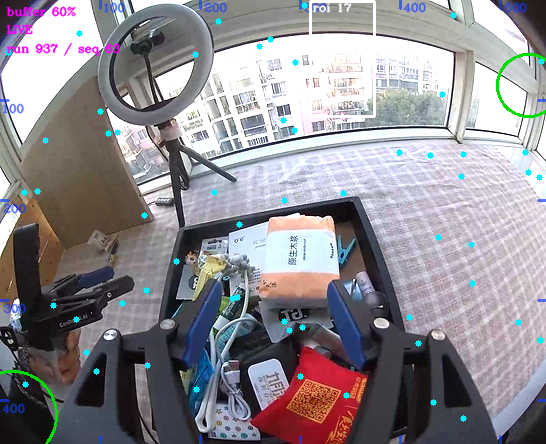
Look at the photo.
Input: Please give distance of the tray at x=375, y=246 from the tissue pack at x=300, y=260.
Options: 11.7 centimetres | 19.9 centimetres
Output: 11.7 centimetres
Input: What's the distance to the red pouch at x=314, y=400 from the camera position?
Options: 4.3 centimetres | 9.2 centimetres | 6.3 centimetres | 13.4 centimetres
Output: 13.4 centimetres
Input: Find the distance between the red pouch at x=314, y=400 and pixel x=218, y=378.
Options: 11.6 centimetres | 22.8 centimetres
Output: 11.6 centimetres
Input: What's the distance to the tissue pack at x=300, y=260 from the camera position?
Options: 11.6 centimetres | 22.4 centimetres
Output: 22.4 centimetres
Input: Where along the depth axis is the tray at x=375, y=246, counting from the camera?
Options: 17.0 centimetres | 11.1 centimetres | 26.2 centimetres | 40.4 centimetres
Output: 26.2 centimetres
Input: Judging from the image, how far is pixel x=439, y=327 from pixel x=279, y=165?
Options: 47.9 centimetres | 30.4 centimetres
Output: 47.9 centimetres
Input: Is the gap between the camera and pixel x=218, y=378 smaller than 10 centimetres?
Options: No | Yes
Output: No
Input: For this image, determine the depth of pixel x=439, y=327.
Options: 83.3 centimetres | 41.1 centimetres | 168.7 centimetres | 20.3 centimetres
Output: 20.3 centimetres
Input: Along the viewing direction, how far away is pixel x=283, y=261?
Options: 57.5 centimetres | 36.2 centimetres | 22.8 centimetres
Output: 22.8 centimetres
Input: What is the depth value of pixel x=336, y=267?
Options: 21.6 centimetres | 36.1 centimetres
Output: 21.6 centimetres
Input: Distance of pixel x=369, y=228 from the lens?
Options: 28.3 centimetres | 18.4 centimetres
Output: 28.3 centimetres
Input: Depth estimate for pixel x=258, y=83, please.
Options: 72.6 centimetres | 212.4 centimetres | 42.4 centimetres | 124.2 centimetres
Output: 42.4 centimetres
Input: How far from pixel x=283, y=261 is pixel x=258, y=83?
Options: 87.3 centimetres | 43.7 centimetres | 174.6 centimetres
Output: 43.7 centimetres
